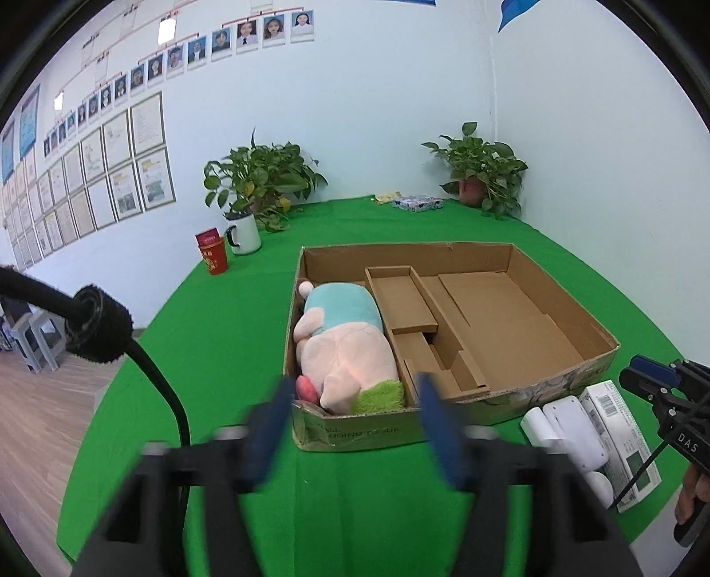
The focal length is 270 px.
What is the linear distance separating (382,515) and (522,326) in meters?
0.42

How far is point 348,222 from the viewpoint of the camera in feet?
3.59

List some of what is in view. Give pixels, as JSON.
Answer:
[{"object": "labelled carton", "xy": [615, 437]}, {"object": "plush toy", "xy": [342, 346]}]

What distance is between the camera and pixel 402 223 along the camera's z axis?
105.3 centimetres

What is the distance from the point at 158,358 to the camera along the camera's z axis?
452mm

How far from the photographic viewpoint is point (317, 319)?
355 mm

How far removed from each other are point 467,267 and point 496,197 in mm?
764

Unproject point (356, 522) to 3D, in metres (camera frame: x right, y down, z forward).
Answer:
(0.002, 0.237, 0.225)

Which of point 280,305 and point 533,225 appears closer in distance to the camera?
point 280,305

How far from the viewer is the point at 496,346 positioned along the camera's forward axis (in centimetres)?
42.3

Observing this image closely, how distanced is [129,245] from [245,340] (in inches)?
68.18

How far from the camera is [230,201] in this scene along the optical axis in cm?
125.1

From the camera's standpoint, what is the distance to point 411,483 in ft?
0.85

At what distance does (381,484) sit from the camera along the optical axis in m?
0.26

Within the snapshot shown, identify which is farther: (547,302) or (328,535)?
(547,302)

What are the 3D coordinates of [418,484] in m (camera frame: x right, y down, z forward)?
(0.074, 0.206, 0.256)

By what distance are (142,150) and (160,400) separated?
5.169 feet

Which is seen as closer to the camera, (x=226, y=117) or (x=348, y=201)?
(x=226, y=117)
